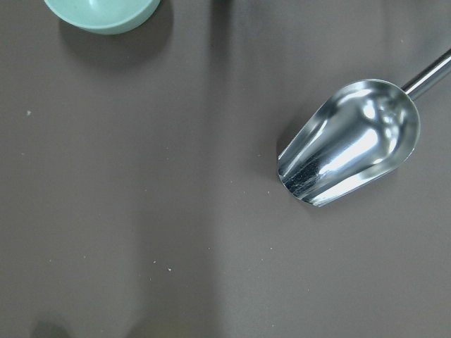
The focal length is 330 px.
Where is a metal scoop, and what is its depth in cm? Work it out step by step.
Location: (349, 144)
Edge pixels: (349, 84), (393, 169)
Size in the image = sqrt((393 - 349)^2 + (169 - 84)^2) = 96 px
Physical size: about 9.8 cm
Depth = focal length * physical size / size in the image = 330 * 9.8 / 96 = 33.7 cm
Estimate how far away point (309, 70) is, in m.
0.365
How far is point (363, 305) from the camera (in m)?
0.355
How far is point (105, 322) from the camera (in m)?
0.369
